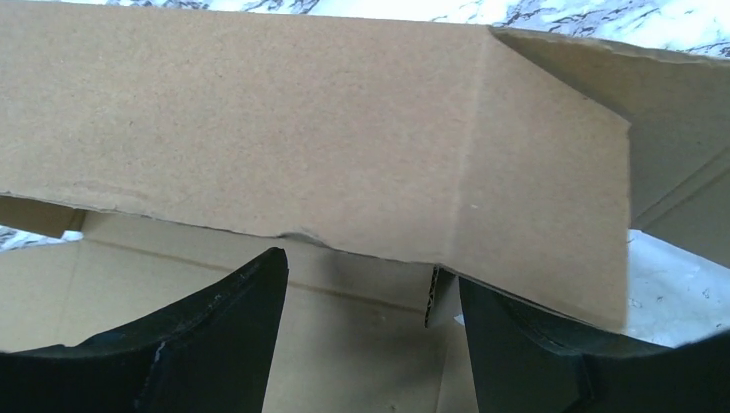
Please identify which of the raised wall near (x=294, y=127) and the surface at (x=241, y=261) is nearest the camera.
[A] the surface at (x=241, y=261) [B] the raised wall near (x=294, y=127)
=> B
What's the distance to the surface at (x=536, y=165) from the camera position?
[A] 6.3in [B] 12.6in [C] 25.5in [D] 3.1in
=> D
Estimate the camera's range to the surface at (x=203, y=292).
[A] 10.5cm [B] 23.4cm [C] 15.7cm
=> A
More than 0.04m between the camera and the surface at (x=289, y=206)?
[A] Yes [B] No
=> A
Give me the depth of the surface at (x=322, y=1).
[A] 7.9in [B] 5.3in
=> A
